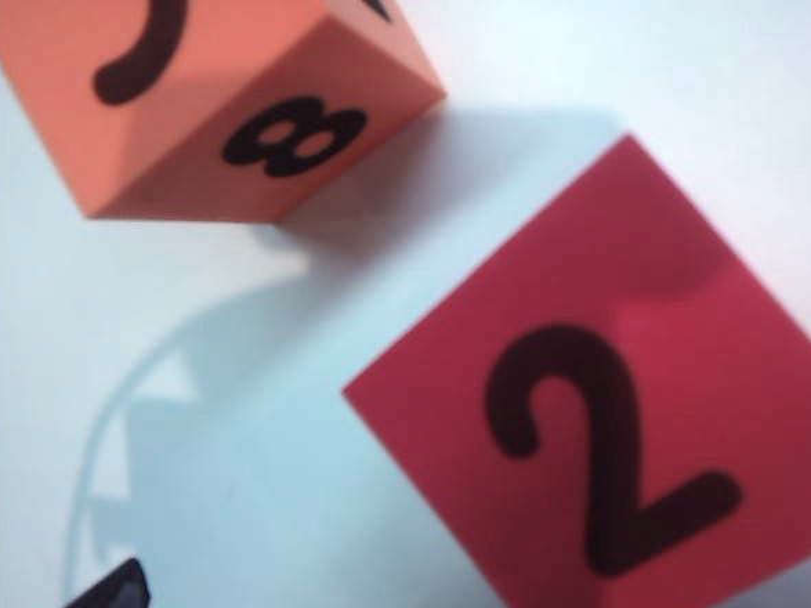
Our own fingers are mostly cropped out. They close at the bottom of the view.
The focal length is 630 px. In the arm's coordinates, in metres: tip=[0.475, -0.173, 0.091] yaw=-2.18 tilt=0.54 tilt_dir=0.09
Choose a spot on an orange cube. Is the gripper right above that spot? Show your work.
Orange cube: pixel (176, 109)
Going straight down, the gripper lands at: (474, 489)
Error right in the picture: about -0.026 m
Error up in the picture: about 0.069 m
Picture right, in the arm's axes = (cos(yaw), sin(yaw)) = (cos(-2.18), sin(-2.18)) = (-0.572, -0.820)
Picture up, in the arm's axes = (-sin(yaw), cos(yaw)) = (0.820, -0.572)
Move = error right * picture right + error up * picture up = -0.026 * (-0.572, -0.820) + 0.069 * (0.820, -0.572) = (0.071, -0.018) m
Goal = tip + move = (0.475, -0.173) + (0.071, -0.018) = (0.546, -0.191) m
Distance to move = sqrt(0.071^2 + (-0.018)^2) = 0.073 m
Lined up (within 0.02 m)? 0.073 >= 0.02, so no
